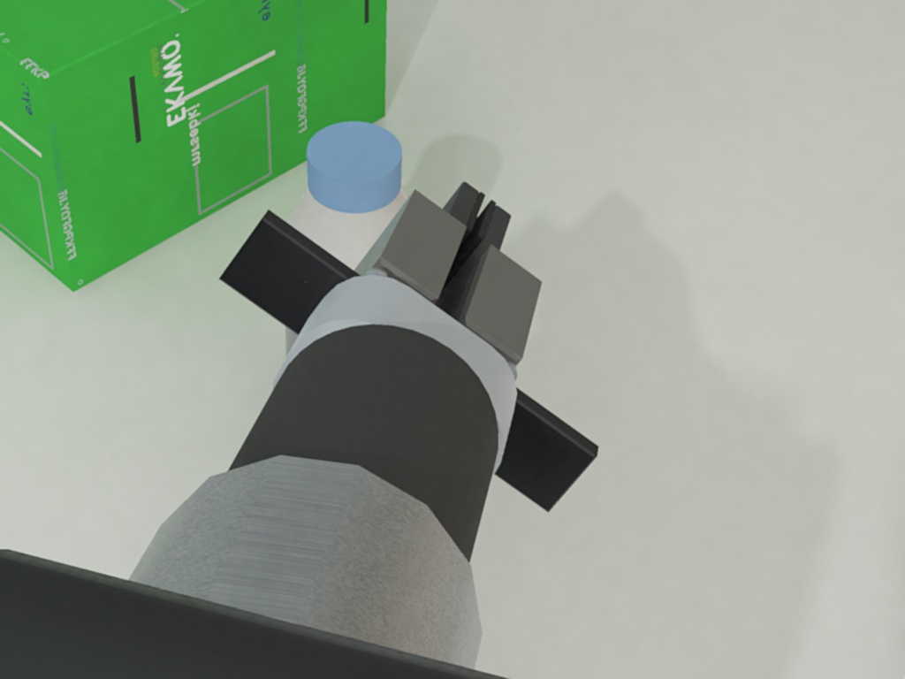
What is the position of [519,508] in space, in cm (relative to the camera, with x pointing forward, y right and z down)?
(61.0, 2.3, 5.8)

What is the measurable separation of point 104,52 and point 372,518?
0.390m

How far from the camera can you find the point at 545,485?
387 mm

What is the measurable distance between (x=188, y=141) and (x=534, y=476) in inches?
13.01

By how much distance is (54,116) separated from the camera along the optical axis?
619 millimetres

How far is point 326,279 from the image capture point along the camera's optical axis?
1.233ft

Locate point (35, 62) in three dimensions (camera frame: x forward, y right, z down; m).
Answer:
(0.612, -0.143, -0.095)

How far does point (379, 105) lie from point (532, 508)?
0.720ft

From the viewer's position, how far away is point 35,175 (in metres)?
0.648

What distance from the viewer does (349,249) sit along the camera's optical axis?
1.858ft

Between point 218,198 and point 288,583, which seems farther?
point 218,198

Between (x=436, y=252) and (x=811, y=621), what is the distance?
244mm

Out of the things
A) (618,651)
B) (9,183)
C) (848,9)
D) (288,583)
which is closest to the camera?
(288,583)

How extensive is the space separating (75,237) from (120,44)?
7.8 cm

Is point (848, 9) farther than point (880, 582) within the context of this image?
Yes

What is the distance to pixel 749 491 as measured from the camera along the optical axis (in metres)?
0.620

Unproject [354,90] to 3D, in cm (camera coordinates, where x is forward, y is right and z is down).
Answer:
(73.5, -4.0, -10.2)

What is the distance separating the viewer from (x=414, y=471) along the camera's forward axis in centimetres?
29.7

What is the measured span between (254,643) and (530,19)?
629 mm

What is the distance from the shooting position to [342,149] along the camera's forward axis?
562mm

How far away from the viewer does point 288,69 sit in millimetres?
697

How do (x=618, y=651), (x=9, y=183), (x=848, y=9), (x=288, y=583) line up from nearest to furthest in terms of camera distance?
(x=288, y=583), (x=618, y=651), (x=9, y=183), (x=848, y=9)
